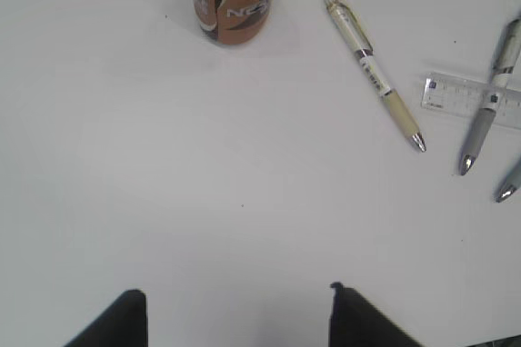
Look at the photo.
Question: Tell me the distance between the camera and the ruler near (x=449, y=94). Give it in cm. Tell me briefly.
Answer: 36.2cm, roughly.

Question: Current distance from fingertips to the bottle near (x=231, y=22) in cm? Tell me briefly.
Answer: About 24.8cm from the bottle near (x=231, y=22).

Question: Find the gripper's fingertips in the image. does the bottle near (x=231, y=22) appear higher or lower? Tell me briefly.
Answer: The bottle near (x=231, y=22) is higher in the image.

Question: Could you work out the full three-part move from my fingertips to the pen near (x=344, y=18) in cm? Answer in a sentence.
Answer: That's 8.4cm right, 8.1cm up and 28.2cm forward.

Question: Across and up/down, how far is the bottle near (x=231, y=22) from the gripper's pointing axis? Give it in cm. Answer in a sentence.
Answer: Move 0.4cm left and 7.8cm up.

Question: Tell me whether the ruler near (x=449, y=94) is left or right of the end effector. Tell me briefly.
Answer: Easy: right.

